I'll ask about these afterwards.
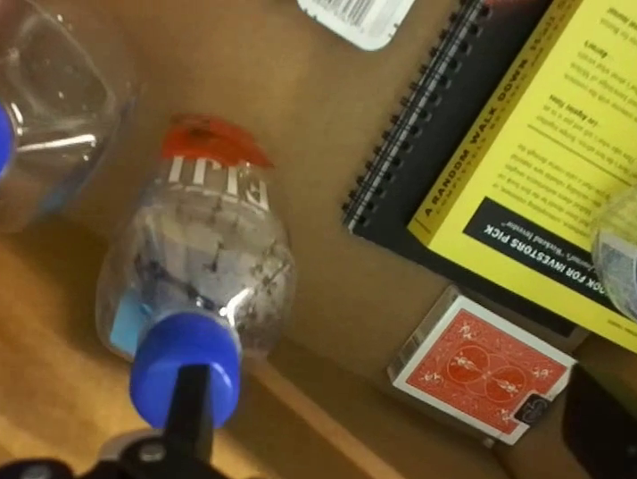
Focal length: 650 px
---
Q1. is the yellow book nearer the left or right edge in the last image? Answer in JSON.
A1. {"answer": "right"}

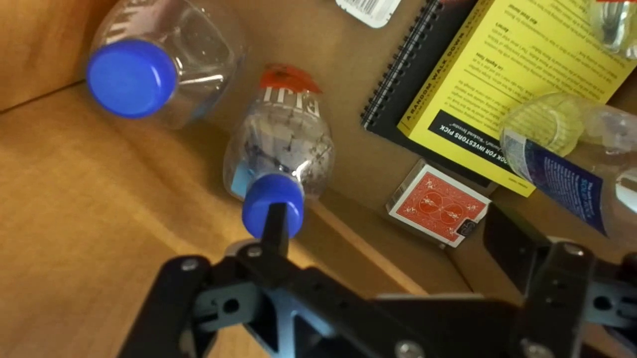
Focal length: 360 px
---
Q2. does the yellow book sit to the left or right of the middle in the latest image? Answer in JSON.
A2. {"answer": "right"}

